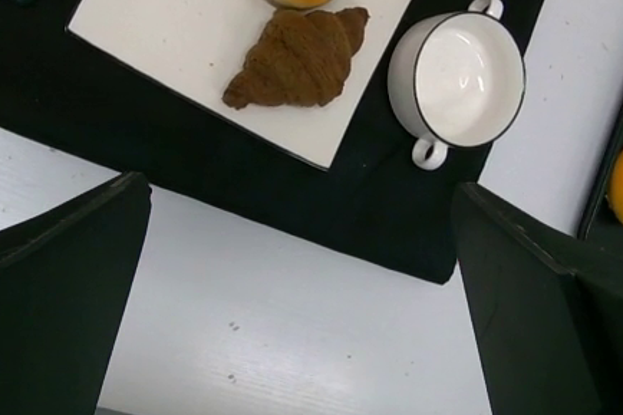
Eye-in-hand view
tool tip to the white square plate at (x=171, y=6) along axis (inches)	9.1
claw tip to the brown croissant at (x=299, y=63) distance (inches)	9.8
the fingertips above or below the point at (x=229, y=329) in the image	above
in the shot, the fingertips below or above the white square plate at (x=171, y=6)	below
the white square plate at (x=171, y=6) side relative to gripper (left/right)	left
